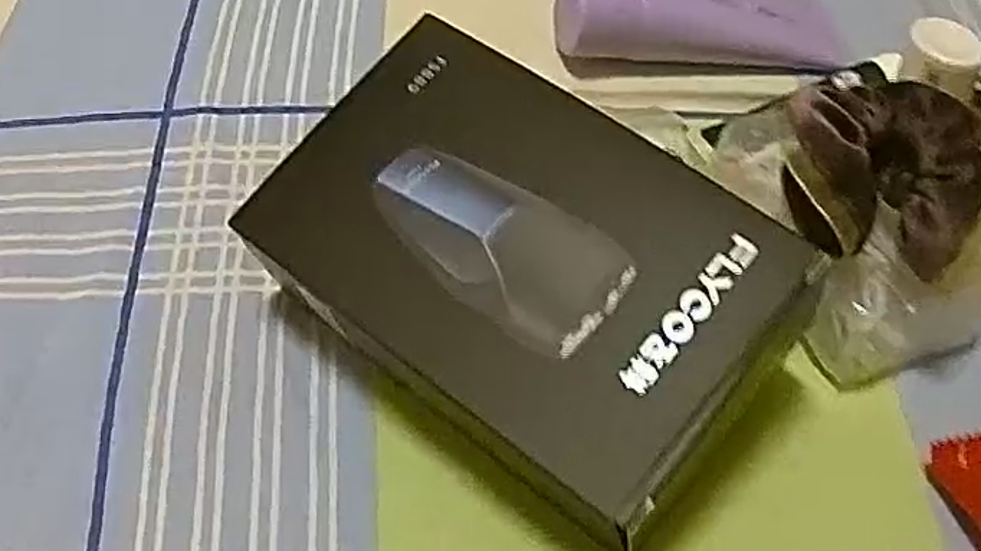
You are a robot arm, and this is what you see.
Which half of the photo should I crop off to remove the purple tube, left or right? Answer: right
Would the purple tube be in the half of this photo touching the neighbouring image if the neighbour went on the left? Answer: no
